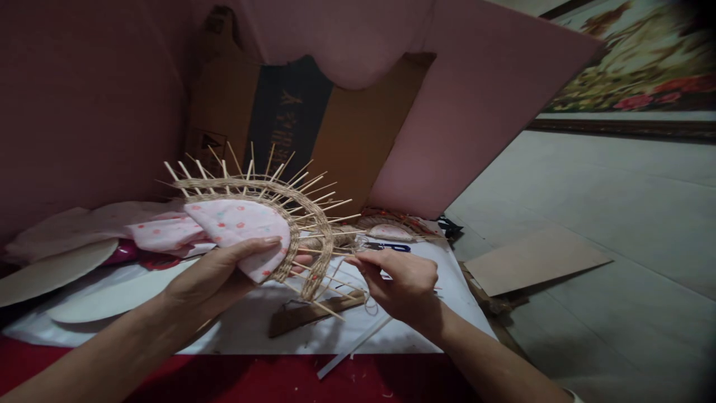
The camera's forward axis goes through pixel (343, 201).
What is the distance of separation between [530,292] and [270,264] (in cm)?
152.1

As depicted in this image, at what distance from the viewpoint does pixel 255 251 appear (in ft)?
0.61

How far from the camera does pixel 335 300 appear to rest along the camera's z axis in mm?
277

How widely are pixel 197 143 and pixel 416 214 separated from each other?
2.168ft

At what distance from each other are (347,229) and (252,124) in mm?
359

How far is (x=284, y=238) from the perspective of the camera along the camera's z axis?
215 mm

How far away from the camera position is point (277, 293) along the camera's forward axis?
277 mm

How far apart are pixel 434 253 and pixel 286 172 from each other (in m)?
0.46

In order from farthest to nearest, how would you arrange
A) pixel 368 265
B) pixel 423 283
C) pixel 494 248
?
1. pixel 494 248
2. pixel 368 265
3. pixel 423 283

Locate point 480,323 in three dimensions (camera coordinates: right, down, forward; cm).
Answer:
(23.6, 27.9, 30.2)

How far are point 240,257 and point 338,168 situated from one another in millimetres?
309

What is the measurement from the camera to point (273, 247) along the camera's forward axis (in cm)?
19.7

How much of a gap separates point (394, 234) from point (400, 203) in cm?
17.5

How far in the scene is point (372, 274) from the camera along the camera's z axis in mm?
192

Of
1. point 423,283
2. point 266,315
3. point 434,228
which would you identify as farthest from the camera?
point 434,228

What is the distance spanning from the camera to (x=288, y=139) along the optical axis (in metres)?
0.38

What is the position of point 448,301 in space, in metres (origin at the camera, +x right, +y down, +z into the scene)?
(0.199, 0.250, 0.332)

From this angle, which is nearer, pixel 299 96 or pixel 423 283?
pixel 423 283

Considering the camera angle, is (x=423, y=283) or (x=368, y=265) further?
(x=368, y=265)

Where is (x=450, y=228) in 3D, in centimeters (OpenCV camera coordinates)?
(93.2, 30.0, 152.9)

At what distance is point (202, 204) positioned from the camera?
0.21 metres

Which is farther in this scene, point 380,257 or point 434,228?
point 434,228

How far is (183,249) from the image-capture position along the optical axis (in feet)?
0.94
